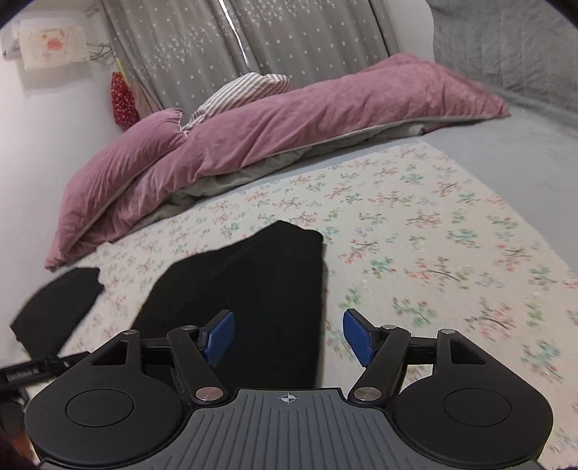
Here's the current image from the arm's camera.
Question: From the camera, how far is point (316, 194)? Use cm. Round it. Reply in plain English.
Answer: Point (316, 194) is at a depth of 54 centimetres.

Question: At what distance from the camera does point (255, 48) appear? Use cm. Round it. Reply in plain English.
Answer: Point (255, 48) has a depth from the camera of 182 centimetres.

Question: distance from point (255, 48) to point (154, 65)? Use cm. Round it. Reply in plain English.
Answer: distance from point (255, 48) to point (154, 65) is roughly 102 centimetres

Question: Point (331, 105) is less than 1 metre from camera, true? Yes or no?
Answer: yes

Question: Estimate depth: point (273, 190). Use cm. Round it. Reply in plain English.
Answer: The distance between the lens and point (273, 190) is 62 centimetres.

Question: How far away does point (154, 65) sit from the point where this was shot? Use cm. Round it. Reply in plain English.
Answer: Measured from the camera, point (154, 65) is 189 centimetres away.

